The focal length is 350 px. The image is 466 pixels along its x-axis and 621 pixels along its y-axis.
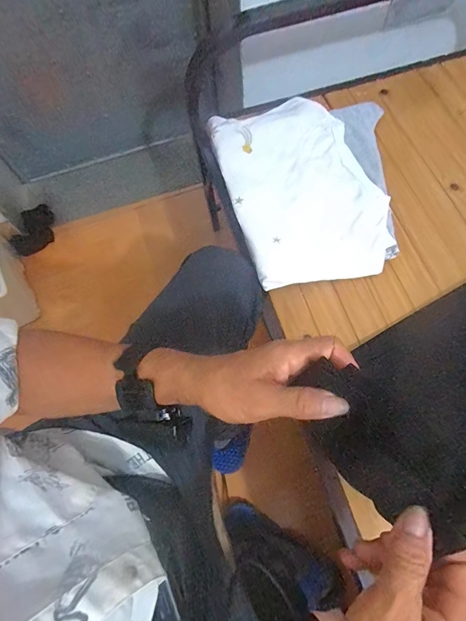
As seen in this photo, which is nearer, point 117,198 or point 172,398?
point 172,398

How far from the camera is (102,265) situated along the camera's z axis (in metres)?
1.038

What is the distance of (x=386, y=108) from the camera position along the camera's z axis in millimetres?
662

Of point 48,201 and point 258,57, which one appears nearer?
point 258,57

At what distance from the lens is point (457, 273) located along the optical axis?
1.764ft

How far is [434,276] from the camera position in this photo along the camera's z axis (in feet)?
1.765

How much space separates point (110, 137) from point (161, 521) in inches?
44.52

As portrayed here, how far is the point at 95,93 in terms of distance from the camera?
3.263ft

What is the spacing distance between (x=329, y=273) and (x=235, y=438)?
1.372 ft

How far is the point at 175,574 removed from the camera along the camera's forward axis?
39.1 centimetres

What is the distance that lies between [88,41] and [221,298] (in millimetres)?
823

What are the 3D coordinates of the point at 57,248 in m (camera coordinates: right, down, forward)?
(-0.516, -0.183, 1.025)

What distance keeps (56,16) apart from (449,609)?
1.104 metres

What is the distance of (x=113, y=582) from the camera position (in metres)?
0.258

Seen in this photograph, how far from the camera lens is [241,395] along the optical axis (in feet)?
0.885

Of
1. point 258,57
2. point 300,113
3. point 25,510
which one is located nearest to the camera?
point 25,510

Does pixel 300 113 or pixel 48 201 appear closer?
pixel 300 113

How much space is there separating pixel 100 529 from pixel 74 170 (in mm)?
1148

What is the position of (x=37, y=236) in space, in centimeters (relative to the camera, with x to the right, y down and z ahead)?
(-56.2, -21.4, 100.0)

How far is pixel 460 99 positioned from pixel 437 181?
0.755 feet

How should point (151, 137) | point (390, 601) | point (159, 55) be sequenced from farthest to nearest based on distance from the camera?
1. point (151, 137)
2. point (159, 55)
3. point (390, 601)

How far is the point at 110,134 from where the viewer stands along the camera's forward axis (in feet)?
3.689

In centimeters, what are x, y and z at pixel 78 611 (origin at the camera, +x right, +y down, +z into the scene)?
(-10.6, 20.7, 23.9)
